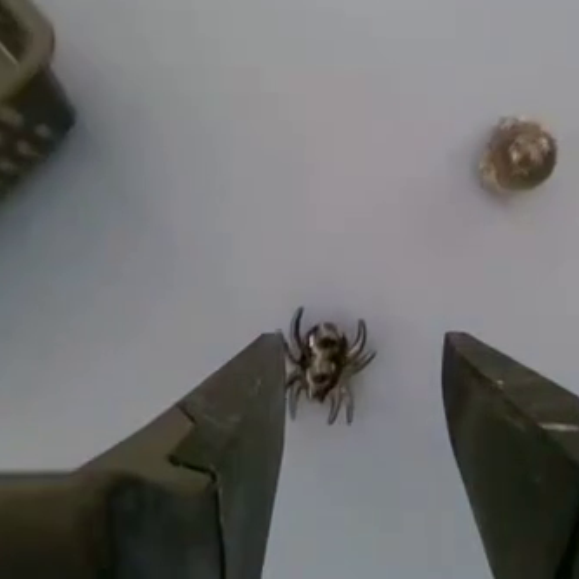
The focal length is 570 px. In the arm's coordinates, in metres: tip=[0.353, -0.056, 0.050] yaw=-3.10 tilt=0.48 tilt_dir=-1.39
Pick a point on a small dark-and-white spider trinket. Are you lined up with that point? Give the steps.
Small dark-and-white spider trinket: pixel (324, 362)
Going straight down, the gripper lands at: (362, 352)
Error right in the image ~ -0.011 m
Error up in the image ~ -0.003 m
Image right, in the arm's axes = (cos(yaw), sin(yaw)) = (cos(-3.10), sin(-3.10)) = (-0.999, -0.042)
Image up, in the arm's axes = (-sin(yaw), cos(yaw)) = (0.042, -0.999)
Move = error right * image right + error up * image up = -0.011 * (-0.999, -0.042) + (-0.003) * (0.042, -0.999) = (0.011, 0.003) m
Goal = tip + move = (0.353, -0.056) + (0.011, 0.003) = (0.364, -0.053) m
Length of the move = sqrt(0.011**2 + 0.003**2) = 0.011 m
Lined up (within 0.02 m)? 0.011 < 0.02, so yes
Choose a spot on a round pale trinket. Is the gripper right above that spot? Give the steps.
Round pale trinket: pixel (519, 155)
Going straight down, the gripper lands at: (362, 352)
Error right in the image ~ 0.043 m
Error up in the image ~ 0.054 m
Image right, in the arm's axes = (cos(yaw), sin(yaw)) = (cos(-3.10), sin(-3.10)) = (-0.999, -0.042)
Image up, in the arm's axes = (-sin(yaw), cos(yaw)) = (0.042, -0.999)
Move = error right * image right + error up * image up = 0.043 * (-0.999, -0.042) + 0.054 * (0.042, -0.999) = (-0.041, -0.056) m
Goal = tip + move = (0.353, -0.056) + (-0.041, -0.056) = (0.312, -0.112) m
Length of the move = sqrt((-0.041)**2 + (-0.056)**2) = 0.069 m
Lined up (within 0.02 m)? 0.069 >= 0.02, so no
